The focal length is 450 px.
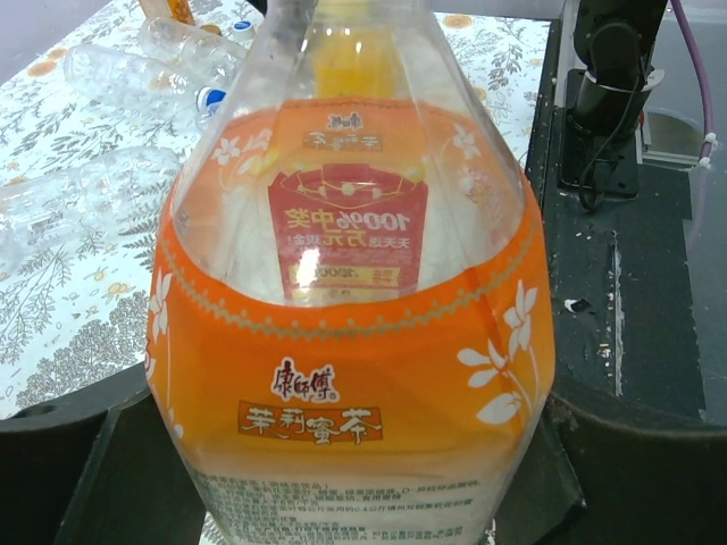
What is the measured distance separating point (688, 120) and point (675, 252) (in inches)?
7.57

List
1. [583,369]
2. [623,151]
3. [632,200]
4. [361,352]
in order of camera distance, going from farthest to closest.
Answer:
1. [623,151]
2. [632,200]
3. [583,369]
4. [361,352]

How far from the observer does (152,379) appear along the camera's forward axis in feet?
0.249

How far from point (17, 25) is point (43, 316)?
0.527m

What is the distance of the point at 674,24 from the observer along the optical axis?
1.897 feet

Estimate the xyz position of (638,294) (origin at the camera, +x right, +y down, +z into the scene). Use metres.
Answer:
(0.227, 0.014, 0.352)

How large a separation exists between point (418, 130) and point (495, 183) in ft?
0.051

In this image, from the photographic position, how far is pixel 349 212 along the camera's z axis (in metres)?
0.065

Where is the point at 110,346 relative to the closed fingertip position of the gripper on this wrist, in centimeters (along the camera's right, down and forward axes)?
(-19.7, 3.9, 21.1)

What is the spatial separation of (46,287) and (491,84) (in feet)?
1.704

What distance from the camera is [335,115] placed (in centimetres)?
7.0

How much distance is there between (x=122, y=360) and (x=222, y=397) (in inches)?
13.18

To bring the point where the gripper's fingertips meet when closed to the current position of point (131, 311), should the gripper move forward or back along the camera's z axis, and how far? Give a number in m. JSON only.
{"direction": "forward", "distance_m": 0.229}

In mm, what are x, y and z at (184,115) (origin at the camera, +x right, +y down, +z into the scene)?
(-204, -194, 533)

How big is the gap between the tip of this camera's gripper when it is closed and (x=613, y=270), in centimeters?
30.9

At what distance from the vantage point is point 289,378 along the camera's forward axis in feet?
0.203

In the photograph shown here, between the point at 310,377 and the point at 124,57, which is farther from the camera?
the point at 124,57

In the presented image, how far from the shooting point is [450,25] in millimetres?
614

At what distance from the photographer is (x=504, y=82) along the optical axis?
52.8 centimetres

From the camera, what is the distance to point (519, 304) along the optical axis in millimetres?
67

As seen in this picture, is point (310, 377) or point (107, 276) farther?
point (107, 276)

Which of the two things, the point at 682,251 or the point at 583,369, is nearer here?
the point at 583,369

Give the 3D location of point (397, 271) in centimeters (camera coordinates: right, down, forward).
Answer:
(0.6, -0.1, 6.3)

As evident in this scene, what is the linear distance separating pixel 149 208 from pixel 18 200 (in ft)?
0.506

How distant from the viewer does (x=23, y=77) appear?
2.033 ft

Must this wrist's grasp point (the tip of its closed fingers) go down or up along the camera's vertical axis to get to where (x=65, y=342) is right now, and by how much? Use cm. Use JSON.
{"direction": "down", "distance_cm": 3.6}

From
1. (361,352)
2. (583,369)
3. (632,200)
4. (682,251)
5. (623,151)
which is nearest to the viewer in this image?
(361,352)
